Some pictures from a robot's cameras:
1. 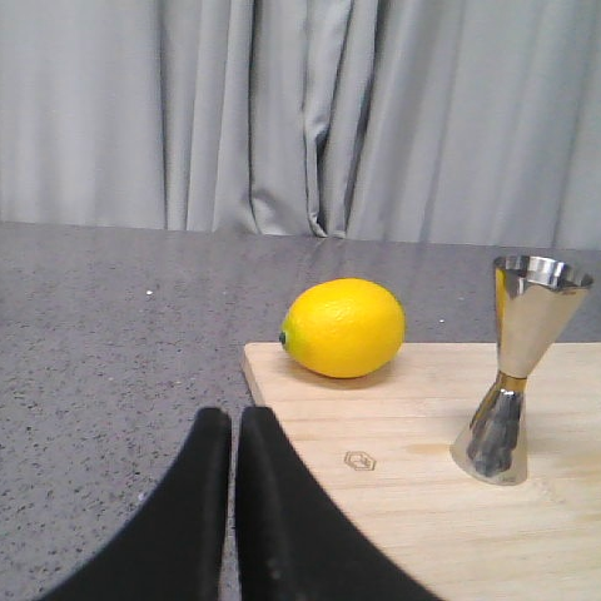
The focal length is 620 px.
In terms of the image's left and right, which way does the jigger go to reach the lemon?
Left

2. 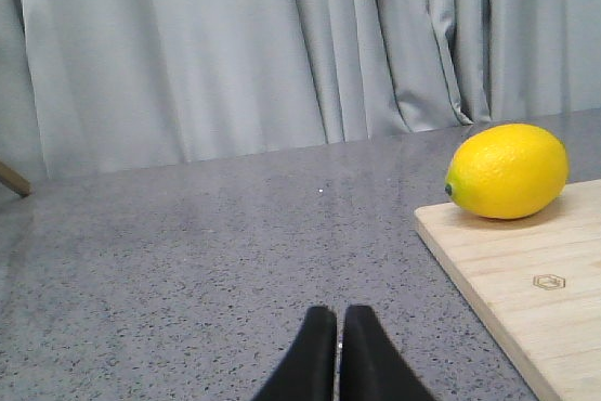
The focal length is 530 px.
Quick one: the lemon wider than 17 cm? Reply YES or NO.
NO

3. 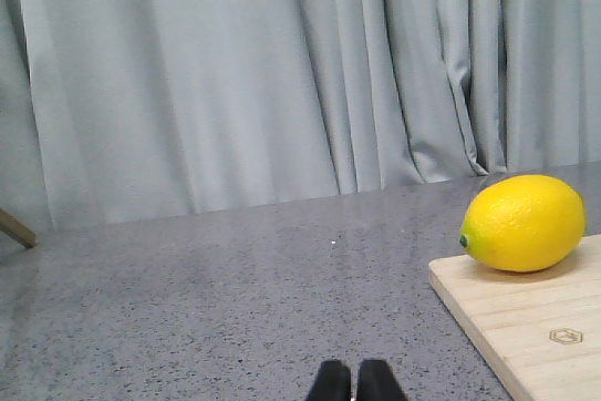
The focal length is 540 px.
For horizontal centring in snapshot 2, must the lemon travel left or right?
Left

